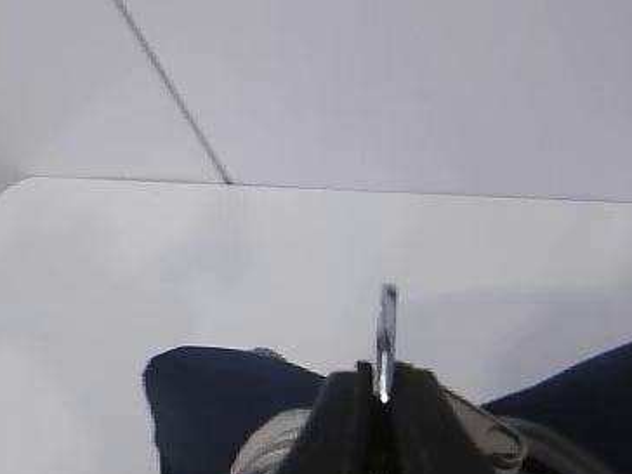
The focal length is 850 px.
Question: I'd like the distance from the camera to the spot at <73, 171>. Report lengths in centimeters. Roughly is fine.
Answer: 79

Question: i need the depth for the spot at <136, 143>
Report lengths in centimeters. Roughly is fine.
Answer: 70

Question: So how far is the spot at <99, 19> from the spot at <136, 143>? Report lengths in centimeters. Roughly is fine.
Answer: 13

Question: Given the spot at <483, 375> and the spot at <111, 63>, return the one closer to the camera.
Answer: spot at <483, 375>

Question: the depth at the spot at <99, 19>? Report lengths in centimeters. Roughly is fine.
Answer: 60

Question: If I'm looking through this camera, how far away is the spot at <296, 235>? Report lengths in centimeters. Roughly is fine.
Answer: 60

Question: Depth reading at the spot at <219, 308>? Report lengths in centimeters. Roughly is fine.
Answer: 58

